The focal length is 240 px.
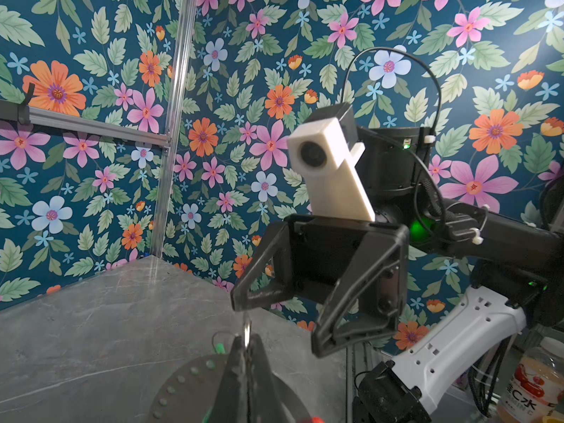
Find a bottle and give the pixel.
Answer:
(533,384)

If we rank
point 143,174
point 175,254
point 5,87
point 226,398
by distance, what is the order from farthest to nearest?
point 175,254
point 143,174
point 5,87
point 226,398

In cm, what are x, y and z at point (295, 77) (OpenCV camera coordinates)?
(3.3, -35.2, 68.2)

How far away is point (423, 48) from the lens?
1.976 feet

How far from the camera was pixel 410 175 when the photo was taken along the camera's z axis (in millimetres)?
245

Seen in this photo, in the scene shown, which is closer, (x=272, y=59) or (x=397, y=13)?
(x=397, y=13)

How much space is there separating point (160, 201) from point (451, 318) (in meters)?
0.85

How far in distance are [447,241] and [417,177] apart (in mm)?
66

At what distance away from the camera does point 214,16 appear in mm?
723

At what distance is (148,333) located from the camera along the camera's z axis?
0.50 meters

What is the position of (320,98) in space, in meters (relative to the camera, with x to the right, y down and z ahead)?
(0.100, -0.290, 0.672)

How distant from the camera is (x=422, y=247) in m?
0.27

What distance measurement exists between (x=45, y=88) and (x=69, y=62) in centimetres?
7.8

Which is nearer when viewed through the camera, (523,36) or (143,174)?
(523,36)

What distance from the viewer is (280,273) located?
211mm

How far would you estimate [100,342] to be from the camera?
43.8 centimetres

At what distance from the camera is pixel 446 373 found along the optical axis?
0.38 m

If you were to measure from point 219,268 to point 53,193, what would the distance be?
0.51 meters
